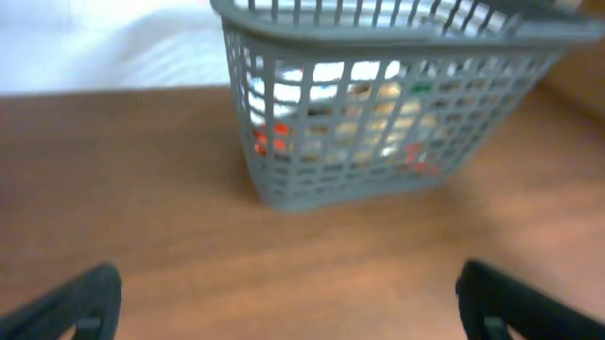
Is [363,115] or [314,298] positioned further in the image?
[314,298]

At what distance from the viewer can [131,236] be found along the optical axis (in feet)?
1.281

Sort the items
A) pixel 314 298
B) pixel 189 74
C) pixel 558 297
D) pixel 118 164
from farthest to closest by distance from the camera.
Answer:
pixel 189 74 > pixel 118 164 > pixel 558 297 > pixel 314 298

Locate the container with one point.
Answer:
[378,123]

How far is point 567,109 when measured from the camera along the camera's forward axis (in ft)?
2.603

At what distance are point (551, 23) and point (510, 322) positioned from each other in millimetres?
504

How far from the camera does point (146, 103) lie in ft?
1.945

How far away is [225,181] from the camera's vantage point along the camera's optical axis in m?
0.476

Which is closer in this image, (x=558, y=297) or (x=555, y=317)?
(x=555, y=317)

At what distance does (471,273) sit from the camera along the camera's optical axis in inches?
3.50

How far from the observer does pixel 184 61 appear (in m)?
0.619

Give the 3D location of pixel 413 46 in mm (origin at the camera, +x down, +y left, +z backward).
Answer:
(-106, -94, -261)

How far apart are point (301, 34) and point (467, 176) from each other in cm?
45.8

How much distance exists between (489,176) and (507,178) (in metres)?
0.034

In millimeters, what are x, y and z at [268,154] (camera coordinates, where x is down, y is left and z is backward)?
(-19, 39, -349)

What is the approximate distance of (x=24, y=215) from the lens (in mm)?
393

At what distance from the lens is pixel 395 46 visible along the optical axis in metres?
0.257

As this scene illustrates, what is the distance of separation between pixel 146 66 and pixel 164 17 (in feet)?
0.345
